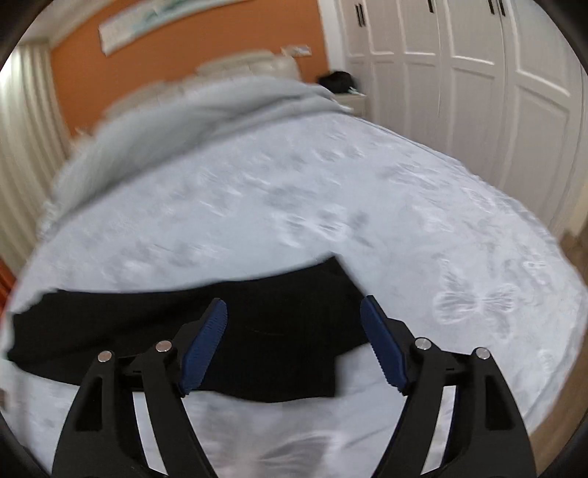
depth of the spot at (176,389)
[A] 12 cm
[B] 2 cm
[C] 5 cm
C

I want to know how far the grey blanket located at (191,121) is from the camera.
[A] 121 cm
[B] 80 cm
B

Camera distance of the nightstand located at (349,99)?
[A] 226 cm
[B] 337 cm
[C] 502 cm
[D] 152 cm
D

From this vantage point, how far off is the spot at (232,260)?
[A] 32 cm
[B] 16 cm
A

